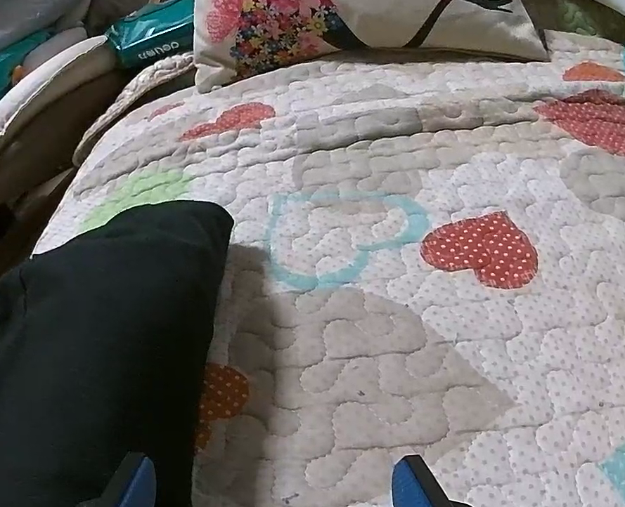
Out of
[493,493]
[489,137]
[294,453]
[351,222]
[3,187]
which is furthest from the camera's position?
[3,187]

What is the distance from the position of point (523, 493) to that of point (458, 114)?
9.97 inches

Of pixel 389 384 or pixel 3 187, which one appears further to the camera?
pixel 3 187

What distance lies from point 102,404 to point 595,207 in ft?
0.89

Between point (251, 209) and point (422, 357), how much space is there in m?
0.15

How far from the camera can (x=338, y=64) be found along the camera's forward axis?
0.41 meters

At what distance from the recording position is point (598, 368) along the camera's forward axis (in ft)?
0.51

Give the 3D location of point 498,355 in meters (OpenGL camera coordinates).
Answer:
(0.082, -0.041, -0.172)

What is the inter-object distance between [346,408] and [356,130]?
8.24 inches

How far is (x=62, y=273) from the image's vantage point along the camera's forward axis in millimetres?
170

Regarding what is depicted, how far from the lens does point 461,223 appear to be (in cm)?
23.4

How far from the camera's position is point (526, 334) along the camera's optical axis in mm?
177

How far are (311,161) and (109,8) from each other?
68.1 cm

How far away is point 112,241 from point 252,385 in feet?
0.30

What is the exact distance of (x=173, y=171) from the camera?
1.103 ft

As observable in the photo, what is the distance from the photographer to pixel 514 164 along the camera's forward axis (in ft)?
0.86

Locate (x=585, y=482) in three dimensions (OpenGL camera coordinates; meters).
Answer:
(0.106, -0.078, -0.122)

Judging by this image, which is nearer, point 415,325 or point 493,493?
point 493,493

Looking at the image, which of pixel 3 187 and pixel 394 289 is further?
pixel 3 187

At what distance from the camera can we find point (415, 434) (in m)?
0.15

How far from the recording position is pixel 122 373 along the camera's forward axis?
13.1 cm

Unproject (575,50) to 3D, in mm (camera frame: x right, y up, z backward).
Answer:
(285, 238, -371)

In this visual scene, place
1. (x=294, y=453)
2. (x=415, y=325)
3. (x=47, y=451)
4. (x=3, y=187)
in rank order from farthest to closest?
(x=3, y=187) → (x=415, y=325) → (x=294, y=453) → (x=47, y=451)
